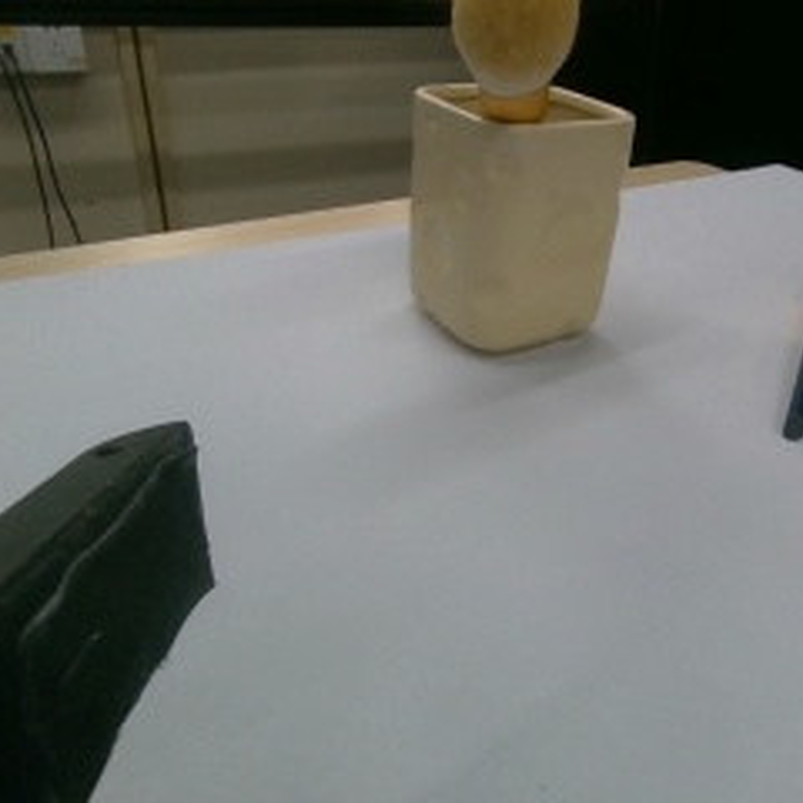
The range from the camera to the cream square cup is 30.0 centimetres.
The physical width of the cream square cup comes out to 9.6 centimetres.
